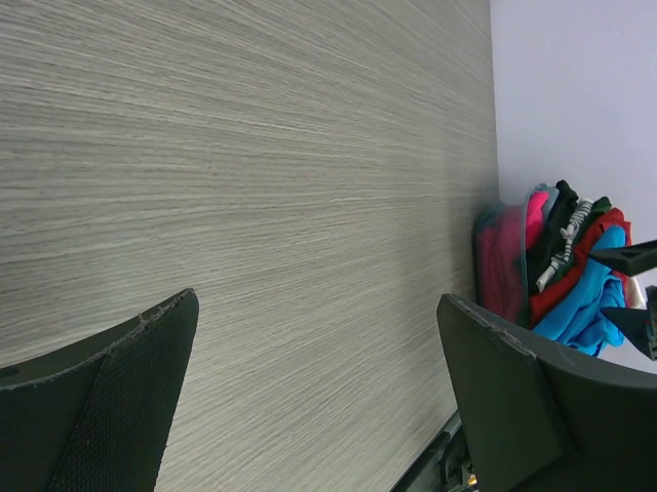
(1) How far does the spot at pixel [518, 15] lie from the point of view of this shot in cm? Roughly is fine. Leave out the unit.
Solution: 73
(2) How far is the spot at pixel [468, 33] from me, looking through this camera in cm? Roughly is fine. Leave out the unit.
Solution: 62
(3) What depth would a depth sensor at the camera report for the spot at pixel [18, 370] in cm? Roughly is fine. Leave out the unit.
Solution: 8
(4) How far into the scene is the spot at pixel [331, 346], counting from the camera in cm? Roughly is fine. Leave out the unit.
Solution: 31
(5) Estimate the camera's range to the spot at pixel [185, 92]. I need it in cm. Roughly is fine. Leave out the unit.
Solution: 22
